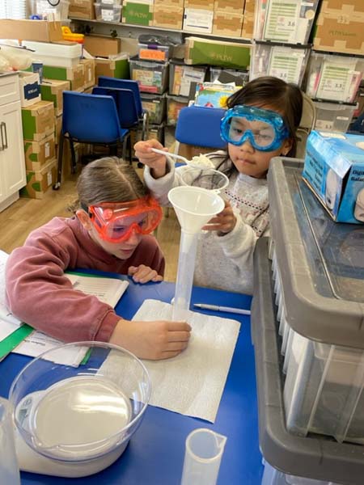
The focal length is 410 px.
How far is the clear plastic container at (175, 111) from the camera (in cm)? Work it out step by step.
Edges: (173, 95), (173, 126)
True size: about 35.3 cm
Size in the image = 126 - 95 = 31 px
Depth = focal length * true size / size in the image = 410 * 35.3 / 31 = 466.9 cm
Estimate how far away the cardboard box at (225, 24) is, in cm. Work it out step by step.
Edges: (212, 22), (242, 25)
True size: about 31.9 cm
Size in the image = sqrt((242 - 212)^2 + (25 - 22)^2) = 30 px
Depth = focal length * true size / size in the image = 410 * 31.9 / 30 = 436.0 cm
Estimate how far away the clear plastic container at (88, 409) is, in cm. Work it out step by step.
Edges: (8, 398), (149, 398)
True size: about 21.8 cm
Size in the image = 149 - 8 = 141 px
Depth = focal length * true size / size in the image = 410 * 21.8 / 141 = 63.4 cm
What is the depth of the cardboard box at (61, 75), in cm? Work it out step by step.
Edges: (43, 76), (84, 74)
True size: about 38.9 cm
Size in the image = sqrt((84 - 43)^2 + (76 - 74)^2) = 41 px
Depth = focal length * true size / size in the image = 410 * 38.9 / 41 = 389.0 cm
